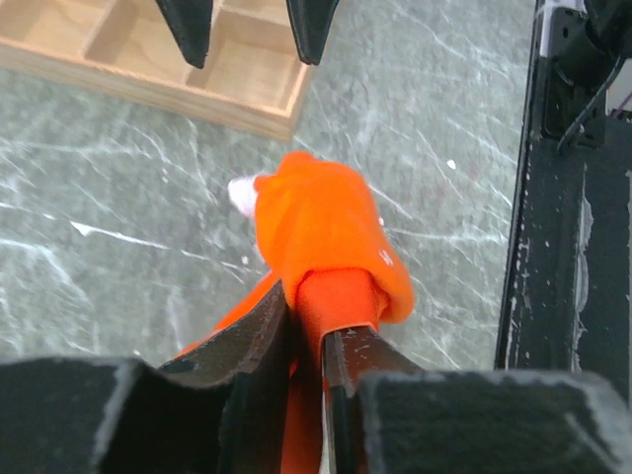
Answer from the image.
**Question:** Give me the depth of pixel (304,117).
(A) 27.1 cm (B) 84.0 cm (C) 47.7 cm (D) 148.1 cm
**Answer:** (C)

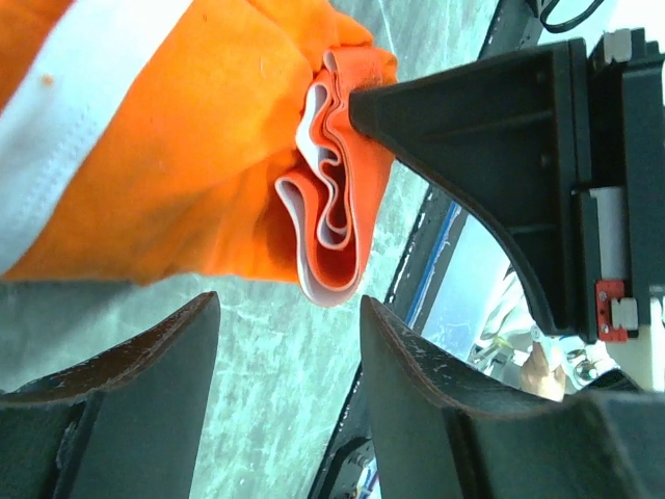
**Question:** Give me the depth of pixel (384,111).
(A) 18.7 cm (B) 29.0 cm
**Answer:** (A)

